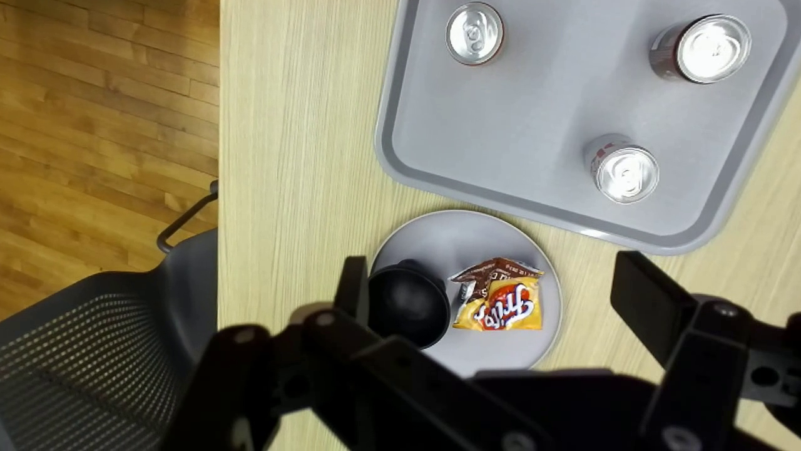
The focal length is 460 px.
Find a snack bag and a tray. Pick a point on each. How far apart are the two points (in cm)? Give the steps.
Snack bag: at (500, 307), depth ≈ 59.4 cm
Tray: at (500, 126), depth ≈ 54.9 cm
Difference in the image plane ≈ 22.6 cm
Depth difference = 59.4 − 54.9 = 4.5 cm
Distance = √(difference in the image plane² + depth difference²) = √(22.6² + 4.5²) = 23.0 cm
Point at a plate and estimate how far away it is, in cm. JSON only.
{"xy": [463, 240], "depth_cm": 60.5}
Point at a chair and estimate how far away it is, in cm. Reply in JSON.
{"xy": [94, 332], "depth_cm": 94.0}
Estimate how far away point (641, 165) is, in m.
0.429
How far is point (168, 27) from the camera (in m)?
1.395
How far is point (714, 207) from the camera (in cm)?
51.0
